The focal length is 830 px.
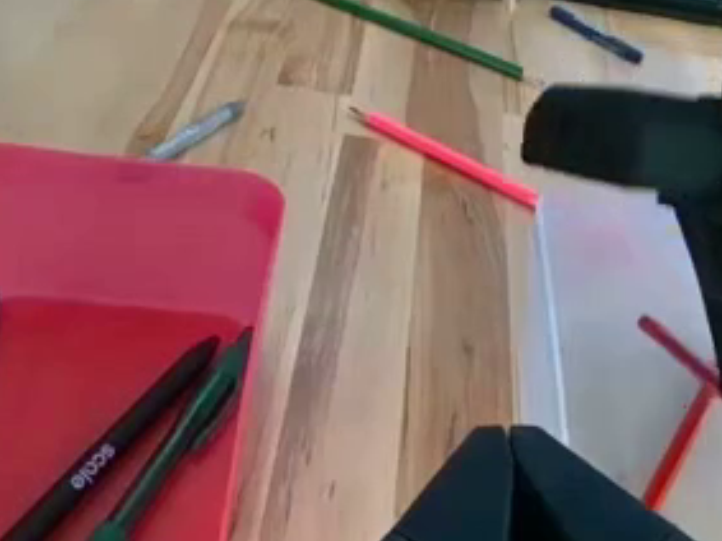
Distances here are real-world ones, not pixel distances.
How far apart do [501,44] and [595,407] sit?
0.999 ft

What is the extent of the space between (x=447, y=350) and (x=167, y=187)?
0.128m

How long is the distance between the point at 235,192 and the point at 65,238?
0.070 m

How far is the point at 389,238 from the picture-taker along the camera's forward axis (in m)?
0.394

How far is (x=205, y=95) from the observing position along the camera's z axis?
18.44 inches

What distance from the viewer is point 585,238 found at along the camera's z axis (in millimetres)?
409

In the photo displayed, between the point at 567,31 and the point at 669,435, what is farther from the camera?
the point at 567,31

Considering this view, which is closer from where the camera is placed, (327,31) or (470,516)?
(470,516)

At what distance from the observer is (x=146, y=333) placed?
332mm

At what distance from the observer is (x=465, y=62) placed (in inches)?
20.88

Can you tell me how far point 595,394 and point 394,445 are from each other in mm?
90

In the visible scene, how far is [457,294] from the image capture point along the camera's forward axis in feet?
1.211

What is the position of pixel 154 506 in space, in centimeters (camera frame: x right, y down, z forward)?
(-6.8, 7.9, 27.7)

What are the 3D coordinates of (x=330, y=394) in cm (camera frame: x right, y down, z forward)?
(-1.1, 4.8, 32.0)

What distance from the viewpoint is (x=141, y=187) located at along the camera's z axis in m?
0.308

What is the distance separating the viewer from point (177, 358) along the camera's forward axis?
315 mm

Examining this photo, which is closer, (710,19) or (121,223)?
(121,223)
